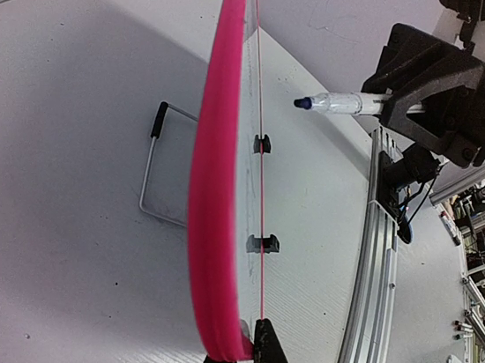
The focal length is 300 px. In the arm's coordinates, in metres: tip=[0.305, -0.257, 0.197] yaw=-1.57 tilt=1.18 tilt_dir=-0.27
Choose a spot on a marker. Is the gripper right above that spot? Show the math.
Marker: pixel (350, 103)
Going straight down, the gripper lands at: (126, 346)
Gap right in the picture ≈ 0.015 m
Gap up in the picture ≈ 0.077 m
Picture right, in the arm's axes = (cos(yaw), sin(yaw)) = (cos(-1.57), sin(-1.57)) = (0.001, -1.000)
Picture up, in the arm's axes = (-sin(yaw), cos(yaw)) = (1.000, 0.001)
Move = gap right * picture right + gap up * picture up = 0.015 * (0.001, -1.000) + 0.077 * (1.000, 0.001) = (0.077, -0.015) m
Goal = tip + move = (0.305, -0.257) + (0.077, -0.015) = (0.382, -0.272) m
Length of the move = sqrt(0.077^2 + (-0.015)^2) = 0.078 m
Lined up (within 0.02 m)? 0.078 >= 0.02, so no
